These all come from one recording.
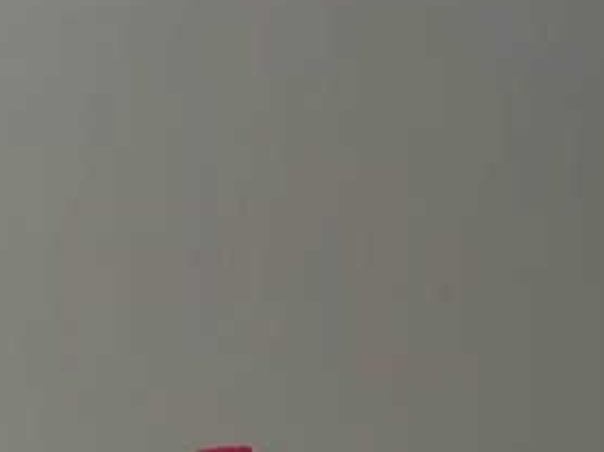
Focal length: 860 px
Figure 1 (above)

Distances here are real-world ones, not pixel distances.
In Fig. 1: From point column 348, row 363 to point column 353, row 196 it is 7 cm.
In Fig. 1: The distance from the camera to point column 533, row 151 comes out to 31 cm.
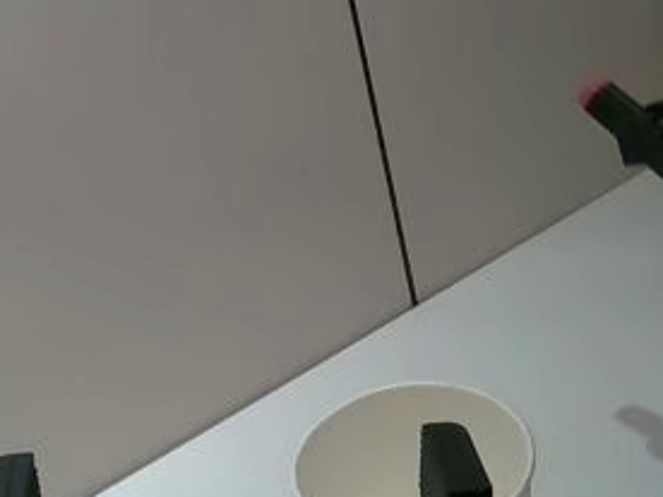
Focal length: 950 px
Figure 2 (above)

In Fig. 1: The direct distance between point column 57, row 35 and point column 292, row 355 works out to 16 cm.
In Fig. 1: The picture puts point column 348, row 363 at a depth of 35 cm.
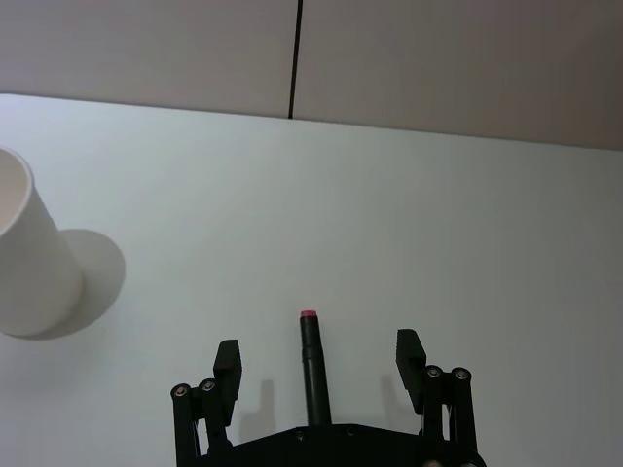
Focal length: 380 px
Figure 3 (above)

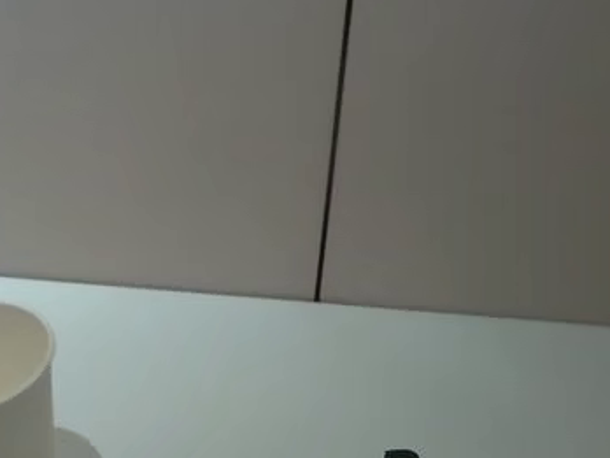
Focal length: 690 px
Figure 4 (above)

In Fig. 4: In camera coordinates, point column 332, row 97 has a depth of 48 cm.
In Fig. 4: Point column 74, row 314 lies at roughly 54 cm from the camera.
